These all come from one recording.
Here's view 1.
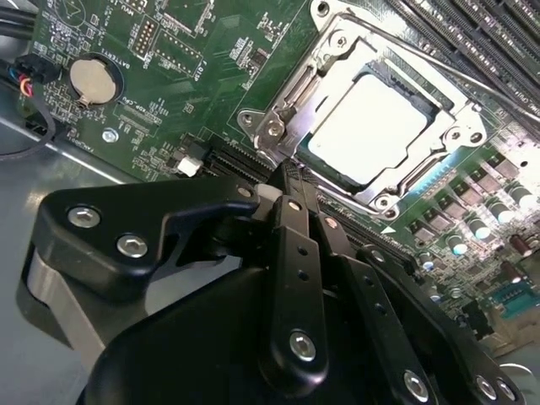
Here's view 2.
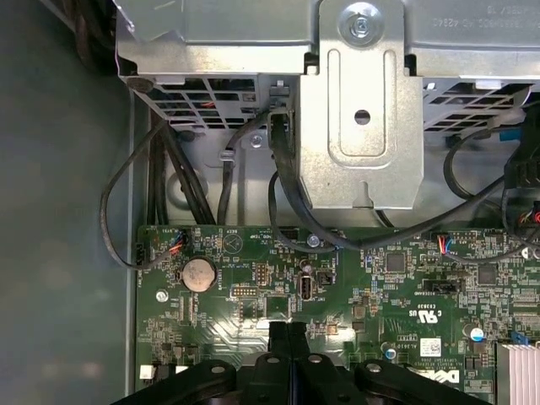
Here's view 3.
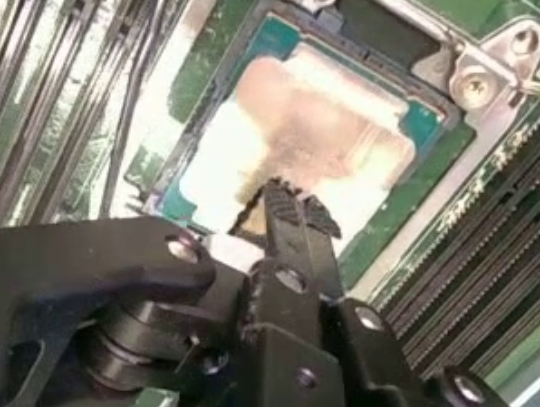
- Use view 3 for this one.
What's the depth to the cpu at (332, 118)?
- 15.9 cm
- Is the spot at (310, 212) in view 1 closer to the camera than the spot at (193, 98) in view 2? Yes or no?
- yes
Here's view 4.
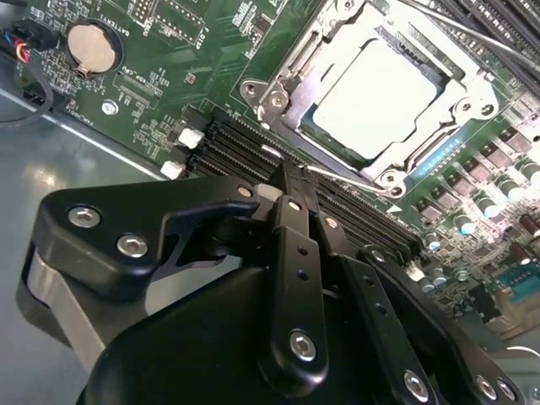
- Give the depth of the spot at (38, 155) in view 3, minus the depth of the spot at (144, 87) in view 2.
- 2.4 cm
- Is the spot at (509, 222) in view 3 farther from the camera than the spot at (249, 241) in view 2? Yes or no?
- no
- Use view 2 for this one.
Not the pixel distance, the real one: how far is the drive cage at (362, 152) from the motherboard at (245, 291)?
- 12.0 cm
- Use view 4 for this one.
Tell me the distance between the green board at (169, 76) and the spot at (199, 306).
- 11.9 cm
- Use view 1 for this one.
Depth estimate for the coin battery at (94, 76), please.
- 14.5 cm
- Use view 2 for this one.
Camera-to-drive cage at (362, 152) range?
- 12.9 cm
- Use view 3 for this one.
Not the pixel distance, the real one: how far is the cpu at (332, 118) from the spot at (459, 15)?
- 3.3 cm
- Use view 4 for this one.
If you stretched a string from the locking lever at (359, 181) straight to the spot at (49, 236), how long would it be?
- 14.6 cm
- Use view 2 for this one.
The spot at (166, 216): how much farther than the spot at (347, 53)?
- 9.4 cm
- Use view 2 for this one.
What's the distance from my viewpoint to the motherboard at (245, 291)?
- 20.9 cm
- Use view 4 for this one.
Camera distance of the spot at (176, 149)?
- 15.5 cm
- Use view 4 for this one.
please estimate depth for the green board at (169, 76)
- 15.3 cm
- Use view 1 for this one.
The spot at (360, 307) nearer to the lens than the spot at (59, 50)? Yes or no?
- yes
